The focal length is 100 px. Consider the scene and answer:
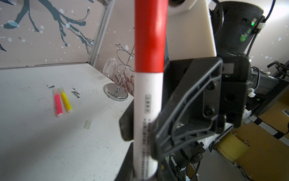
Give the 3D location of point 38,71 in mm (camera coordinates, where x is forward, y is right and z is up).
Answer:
(453, -470, 69)

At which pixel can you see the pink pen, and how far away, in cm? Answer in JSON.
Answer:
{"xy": [58, 104], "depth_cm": 36.6}

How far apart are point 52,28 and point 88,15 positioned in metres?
0.211

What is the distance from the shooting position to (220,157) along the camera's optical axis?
2.115 ft

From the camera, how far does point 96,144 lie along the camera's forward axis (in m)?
0.339

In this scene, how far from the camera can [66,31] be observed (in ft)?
1.804

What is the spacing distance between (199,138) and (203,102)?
28mm

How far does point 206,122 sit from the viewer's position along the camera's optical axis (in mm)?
87

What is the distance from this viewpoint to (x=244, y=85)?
87 millimetres

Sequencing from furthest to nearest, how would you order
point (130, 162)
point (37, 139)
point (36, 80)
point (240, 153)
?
point (240, 153) > point (36, 80) > point (37, 139) > point (130, 162)

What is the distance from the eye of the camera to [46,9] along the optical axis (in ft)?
1.426

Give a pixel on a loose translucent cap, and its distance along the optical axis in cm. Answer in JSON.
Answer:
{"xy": [88, 123], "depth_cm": 38.0}

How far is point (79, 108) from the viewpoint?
41.1 cm

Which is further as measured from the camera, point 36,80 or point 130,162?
point 36,80

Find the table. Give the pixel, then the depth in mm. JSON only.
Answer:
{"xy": [31, 140], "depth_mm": 264}

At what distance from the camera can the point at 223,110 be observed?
9.7cm

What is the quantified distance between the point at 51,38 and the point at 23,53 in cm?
12.7

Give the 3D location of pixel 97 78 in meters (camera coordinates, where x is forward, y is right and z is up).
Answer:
(0.660, -0.300, 0.063)

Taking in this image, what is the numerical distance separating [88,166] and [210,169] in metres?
0.579

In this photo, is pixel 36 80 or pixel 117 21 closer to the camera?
pixel 36 80
